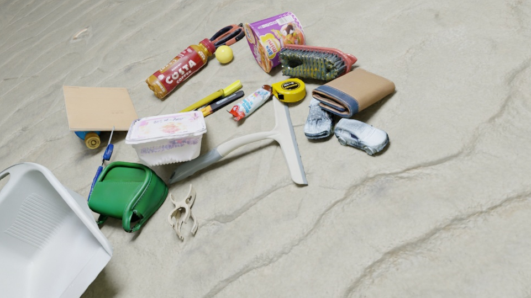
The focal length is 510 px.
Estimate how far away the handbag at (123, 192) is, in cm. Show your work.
Edge pixels: (89, 196), (166, 196)
Physical span across the line of sight ≈ 13.7 cm
Apparent span = 166 − 89 = 77 px
Distance from the camera = focal length × physical span / apparent span = 510 × 13.7 / 77 = 90.7 cm
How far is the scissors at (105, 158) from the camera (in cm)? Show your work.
Edge pixels: (114, 129), (87, 200)
Physical span across the line of sight ≈ 15.1 cm
Apparent span = √((114 − 87)² + (200 − 129)²) = 76 px
Distance from the camera = focal length × physical span / apparent span = 510 × 15.1 / 76 = 101.3 cm
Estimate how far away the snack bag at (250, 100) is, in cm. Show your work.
Edge pixels: (232, 116), (271, 89)
Physical span across the line of sight ≈ 9.2 cm
Apparent span = √((271 − 232)² + (116 − 89)²) = 47 px
Distance from the camera = focal length × physical span / apparent span = 510 × 9.2 / 47 = 99.8 cm
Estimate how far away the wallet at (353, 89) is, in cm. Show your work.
Edge pixels: (322, 108), (384, 77)
Physical span across the line of sight ≈ 11.6 cm
Apparent span = √((384 − 322)² + (108 − 77)²) = 69 px
Distance from the camera = focal length × physical span / apparent span = 510 × 11.6 / 69 = 85.7 cm
